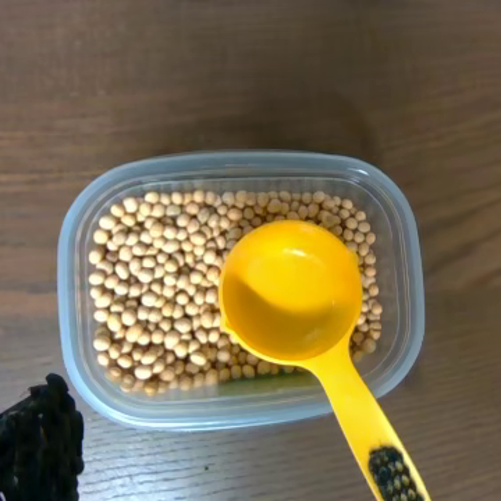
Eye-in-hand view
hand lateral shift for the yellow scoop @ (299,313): 0.2 inches right
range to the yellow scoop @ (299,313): 8.3 inches
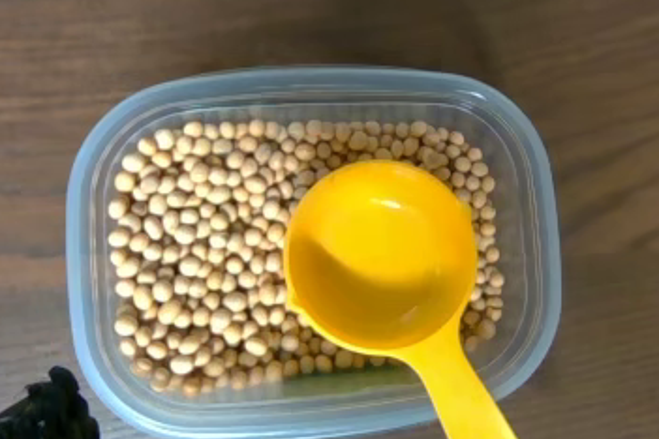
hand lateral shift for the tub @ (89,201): 3.6 inches left
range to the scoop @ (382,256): 8.3 inches
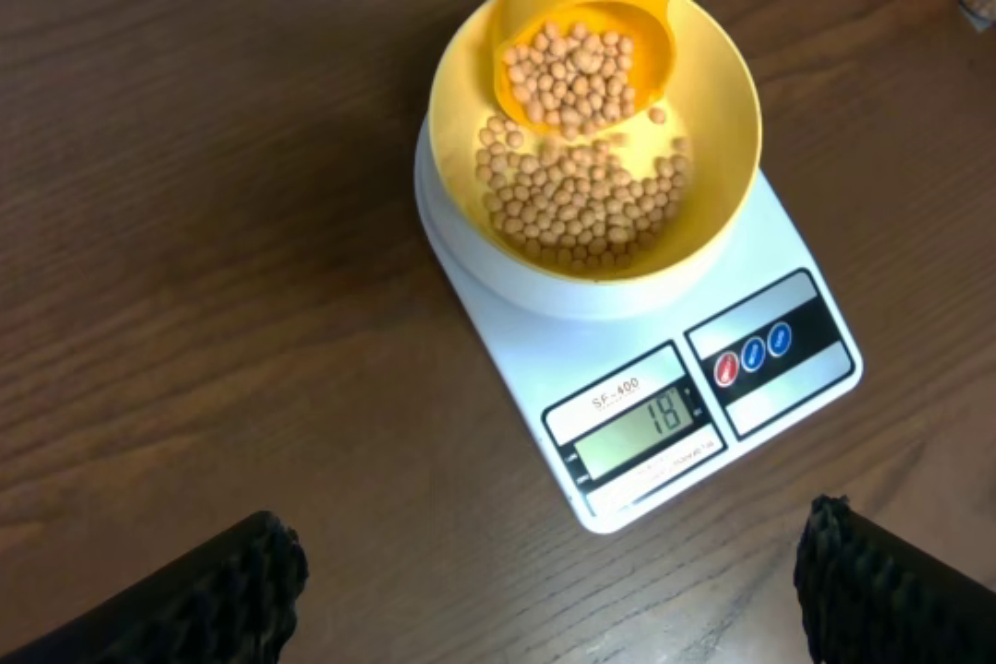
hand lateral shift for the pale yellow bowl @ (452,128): 1.4 inches left
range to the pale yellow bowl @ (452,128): 8.8 inches
